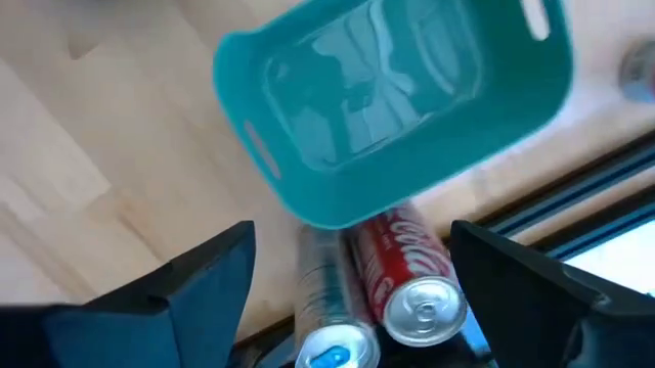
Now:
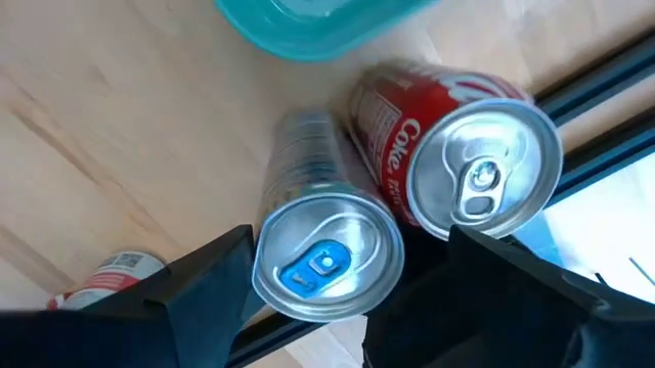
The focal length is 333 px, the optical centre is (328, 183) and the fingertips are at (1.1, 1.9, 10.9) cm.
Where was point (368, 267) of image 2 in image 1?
[360, 360]
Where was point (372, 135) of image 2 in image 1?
[366, 268]
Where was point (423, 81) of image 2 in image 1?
[396, 247]
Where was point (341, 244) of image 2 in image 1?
[345, 349]
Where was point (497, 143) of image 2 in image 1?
[434, 295]
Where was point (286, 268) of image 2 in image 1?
[314, 359]
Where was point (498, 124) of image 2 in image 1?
[435, 285]
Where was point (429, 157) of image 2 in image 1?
[397, 301]
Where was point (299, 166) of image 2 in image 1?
[324, 295]
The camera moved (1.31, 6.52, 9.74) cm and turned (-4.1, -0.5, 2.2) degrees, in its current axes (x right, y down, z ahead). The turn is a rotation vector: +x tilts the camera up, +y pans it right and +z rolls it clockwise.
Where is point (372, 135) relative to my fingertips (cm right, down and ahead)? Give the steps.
Match in image 1: (366, 268)
Lens distortion: small
With the camera's turn undone = (366, 268) rotated by (4.1, 0.5, -2.2) degrees = (371, 242)
Disparity in y = 242 - 135 = 107 px
Pixels from centre = 242 - 183 = 59 px
Depth = (focal length * move down - pixels from centre * move ahead) / disparity = (333 * 6.52 - 59 * 9.74) / 107 = (2171.16 - 574.66) / 107 = 1596.5 / 107 = 14.9 cm
Right of the camera = (x - centre x) * depth / focal length = (372 - 328) * 14.9 / 333 = 2.0 cm
Down from the camera = (y - centre y) * depth / focal length = (135 - 183) * 14.9 / 333 = -2.1 cm
From the fingertips = (right, down, depth) - fingertips = (2.0, -2.1, 14.9) - (1.1, 1.9, 10.9) = (0.9, -4.0, 4.0) cm
Is that point where the fingertips would close? no
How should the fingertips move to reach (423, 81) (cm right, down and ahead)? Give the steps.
Match in image 1: (396, 247)
Lens distortion: small
With the camera's turn undone = (396, 247) rotated by (4.1, 0.5, -2.2) degrees = (400, 220)
Disparity in y = 220 - 81 = 139 px
Pixels from centre = 220 - 183 = 37 px
Depth = (focal length * move down - pixels from centre * move ahead) / disparity = (333 * 6.52 - 37 * 9.74) / 139 = (2171.16 - 360.38) / 139 = 1810.78 / 139 = 13.0 cm
Right of the camera = (x - centre x) * depth / focal length = (423 - 328) * 13.0 / 333 = 3.7 cm
Down from the camera = (y - centre y) * depth / focal length = (81 - 183) * 13.0 / 333 = -4.0 cm
From the fingertips = (right, down, depth) - fingertips = (3.7, -4.0, 13.0) - (1.1, 1.9, 10.9) = (2.6, -5.9, 2.1) cm
Is that point where the fingertips would close? no
